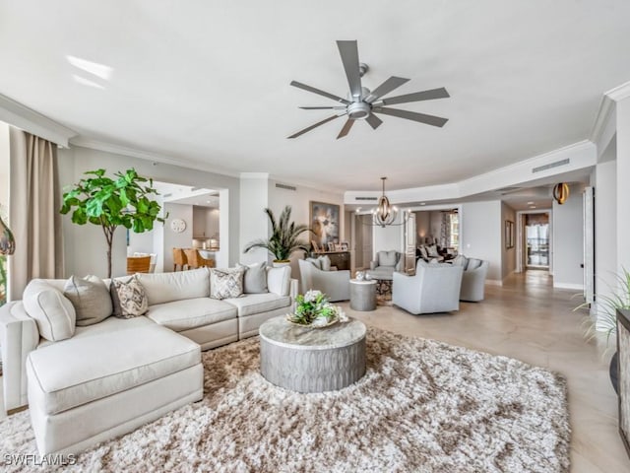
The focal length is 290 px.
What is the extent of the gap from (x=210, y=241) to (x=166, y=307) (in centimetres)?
768

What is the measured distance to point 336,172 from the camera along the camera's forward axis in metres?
6.32

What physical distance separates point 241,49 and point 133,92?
1388 mm

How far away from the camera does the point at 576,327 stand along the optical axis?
4219 millimetres

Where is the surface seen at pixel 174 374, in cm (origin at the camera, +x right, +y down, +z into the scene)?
(-104, 103, 218)

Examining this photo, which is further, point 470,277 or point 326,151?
point 470,277

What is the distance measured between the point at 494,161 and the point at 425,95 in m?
4.22

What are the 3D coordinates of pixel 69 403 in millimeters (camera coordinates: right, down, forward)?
(-1454, 988, 1735)

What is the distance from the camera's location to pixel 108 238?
3787 mm

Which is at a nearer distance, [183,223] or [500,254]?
[500,254]

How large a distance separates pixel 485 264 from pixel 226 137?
5.27m

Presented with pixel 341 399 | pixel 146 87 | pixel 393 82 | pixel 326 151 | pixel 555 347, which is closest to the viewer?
pixel 393 82

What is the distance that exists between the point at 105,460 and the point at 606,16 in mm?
4114

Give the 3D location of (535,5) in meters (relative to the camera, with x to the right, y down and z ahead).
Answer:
(1.35, -1.41, 1.79)

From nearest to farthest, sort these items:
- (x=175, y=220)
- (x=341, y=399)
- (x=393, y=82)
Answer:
(x=393, y=82) → (x=341, y=399) → (x=175, y=220)

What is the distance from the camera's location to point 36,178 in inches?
139

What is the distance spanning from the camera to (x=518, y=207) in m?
9.68

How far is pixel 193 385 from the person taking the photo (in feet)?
7.45

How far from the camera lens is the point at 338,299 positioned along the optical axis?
228 inches

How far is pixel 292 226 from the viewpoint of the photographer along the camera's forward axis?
6.69 metres

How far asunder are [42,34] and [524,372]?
4787mm

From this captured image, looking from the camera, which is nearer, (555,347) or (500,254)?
(555,347)

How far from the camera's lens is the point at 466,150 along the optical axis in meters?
4.74
